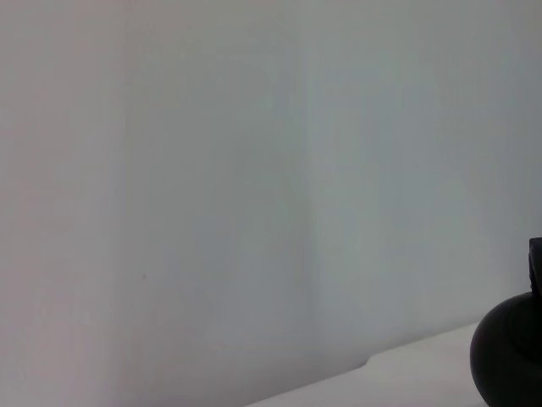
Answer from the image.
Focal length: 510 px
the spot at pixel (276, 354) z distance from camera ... 64.2 centimeters
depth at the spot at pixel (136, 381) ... 54.9 centimeters
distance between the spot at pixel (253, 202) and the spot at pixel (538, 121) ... 59.6 centimeters
